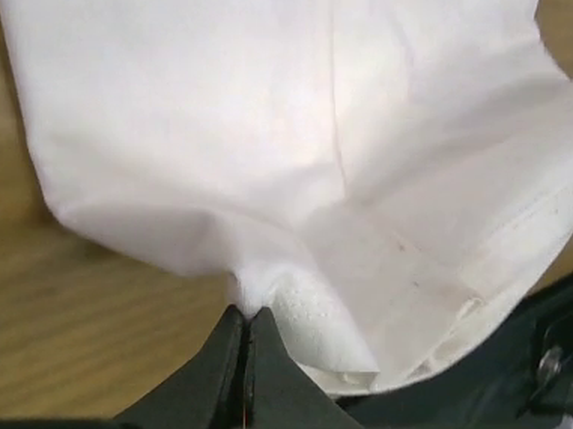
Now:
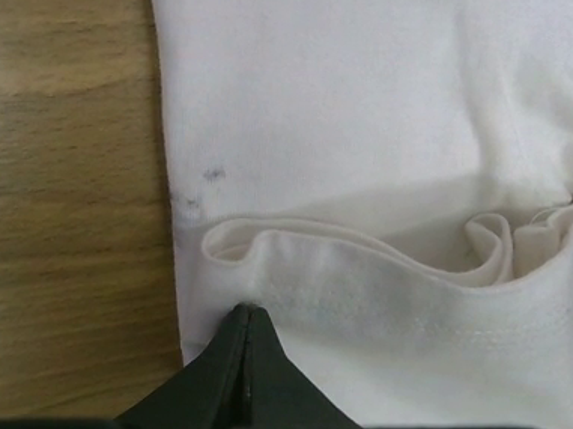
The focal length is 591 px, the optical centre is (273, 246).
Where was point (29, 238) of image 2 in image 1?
out of view
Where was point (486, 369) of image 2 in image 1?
out of view
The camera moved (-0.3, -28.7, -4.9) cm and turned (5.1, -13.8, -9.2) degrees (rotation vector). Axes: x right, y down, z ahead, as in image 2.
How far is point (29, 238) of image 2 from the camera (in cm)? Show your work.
In image 1: out of view, so can't triangulate
Estimated depth ≈ 13.2 cm
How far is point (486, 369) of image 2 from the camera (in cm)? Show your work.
In image 1: out of view, so can't triangulate
Estimated depth ≈ 16.0 cm
